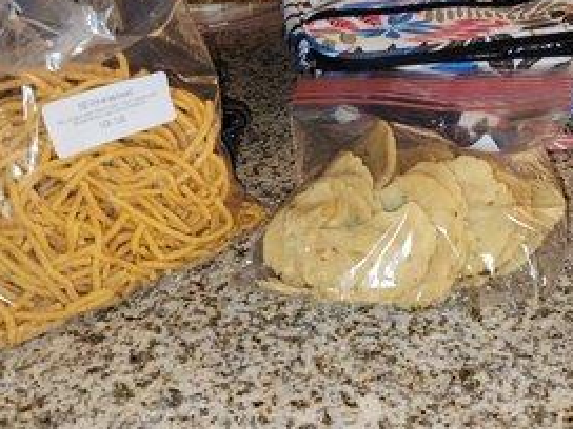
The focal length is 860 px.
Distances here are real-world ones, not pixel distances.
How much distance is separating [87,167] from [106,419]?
0.15 meters

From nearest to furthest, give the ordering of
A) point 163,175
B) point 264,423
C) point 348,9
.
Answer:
point 264,423, point 163,175, point 348,9

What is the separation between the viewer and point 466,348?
518 mm

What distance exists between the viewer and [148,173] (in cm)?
57

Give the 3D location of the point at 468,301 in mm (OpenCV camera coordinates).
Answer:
(119, 57, 553)

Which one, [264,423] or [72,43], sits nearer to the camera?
[264,423]

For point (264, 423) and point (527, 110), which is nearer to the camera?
point (264, 423)

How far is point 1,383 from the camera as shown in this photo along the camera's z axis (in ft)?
1.73

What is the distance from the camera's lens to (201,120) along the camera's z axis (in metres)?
0.58

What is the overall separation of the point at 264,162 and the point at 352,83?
0.35ft

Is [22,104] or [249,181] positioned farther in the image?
[249,181]

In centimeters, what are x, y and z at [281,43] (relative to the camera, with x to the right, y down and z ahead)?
(-1, -19, 96)

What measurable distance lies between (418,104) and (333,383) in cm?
26

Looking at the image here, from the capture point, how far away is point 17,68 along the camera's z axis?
0.56m

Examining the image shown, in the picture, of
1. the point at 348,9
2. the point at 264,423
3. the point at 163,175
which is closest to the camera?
the point at 264,423

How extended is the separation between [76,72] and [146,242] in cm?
12

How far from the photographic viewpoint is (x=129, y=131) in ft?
1.84

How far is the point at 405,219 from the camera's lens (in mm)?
541

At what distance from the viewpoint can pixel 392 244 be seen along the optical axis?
1.77ft

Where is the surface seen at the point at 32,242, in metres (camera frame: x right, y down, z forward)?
(-0.15, 0.02, 0.55)

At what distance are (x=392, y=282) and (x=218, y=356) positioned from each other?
0.12 meters

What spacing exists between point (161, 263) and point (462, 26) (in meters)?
0.30

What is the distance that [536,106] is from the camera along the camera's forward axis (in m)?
0.67
